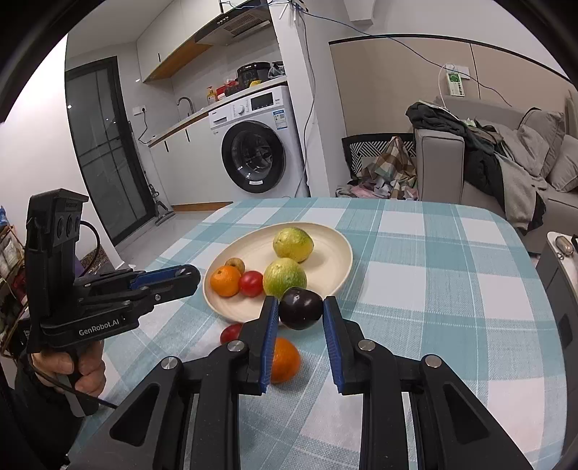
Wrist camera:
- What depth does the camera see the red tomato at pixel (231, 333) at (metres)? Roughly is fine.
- Around 0.19 m
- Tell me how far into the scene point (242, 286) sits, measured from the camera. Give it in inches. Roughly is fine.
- Around 10 in
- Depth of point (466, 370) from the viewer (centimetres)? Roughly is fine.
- Around 13 cm
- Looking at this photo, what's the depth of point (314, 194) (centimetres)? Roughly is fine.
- Around 131 cm
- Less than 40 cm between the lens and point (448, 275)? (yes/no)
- Yes
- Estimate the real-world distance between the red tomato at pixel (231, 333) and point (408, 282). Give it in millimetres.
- Around 201 mm
